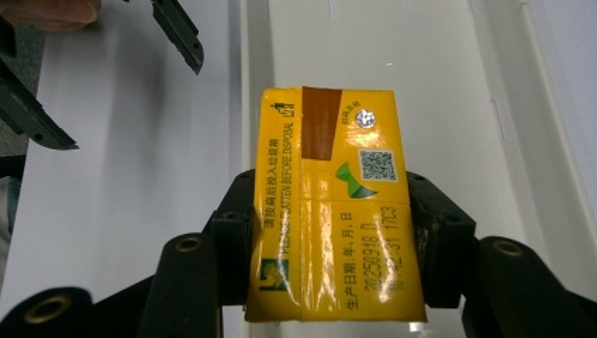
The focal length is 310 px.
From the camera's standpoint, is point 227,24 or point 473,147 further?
point 227,24

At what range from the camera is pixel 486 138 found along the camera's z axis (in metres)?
0.23

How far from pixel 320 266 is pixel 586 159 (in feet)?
0.88

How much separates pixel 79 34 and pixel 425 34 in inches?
11.58

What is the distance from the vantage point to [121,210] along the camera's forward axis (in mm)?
219

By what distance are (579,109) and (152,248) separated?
1.128 feet

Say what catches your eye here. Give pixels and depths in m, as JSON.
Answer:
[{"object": "carton", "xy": [331, 259], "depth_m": 0.077}]

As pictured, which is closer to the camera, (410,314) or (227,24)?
(410,314)

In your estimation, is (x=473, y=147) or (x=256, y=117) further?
(x=473, y=147)

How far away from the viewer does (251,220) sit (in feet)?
0.26

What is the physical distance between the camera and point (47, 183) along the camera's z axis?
0.22 meters

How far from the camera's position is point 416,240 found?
0.08 meters

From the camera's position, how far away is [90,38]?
25.7cm

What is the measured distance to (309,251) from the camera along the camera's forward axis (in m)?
0.08

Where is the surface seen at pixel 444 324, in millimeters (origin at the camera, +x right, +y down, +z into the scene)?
(94, 100, 195)

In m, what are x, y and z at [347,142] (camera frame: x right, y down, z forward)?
(0.014, -0.007, 0.087)

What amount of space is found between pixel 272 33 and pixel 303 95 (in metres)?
0.19

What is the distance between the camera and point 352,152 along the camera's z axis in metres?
0.09
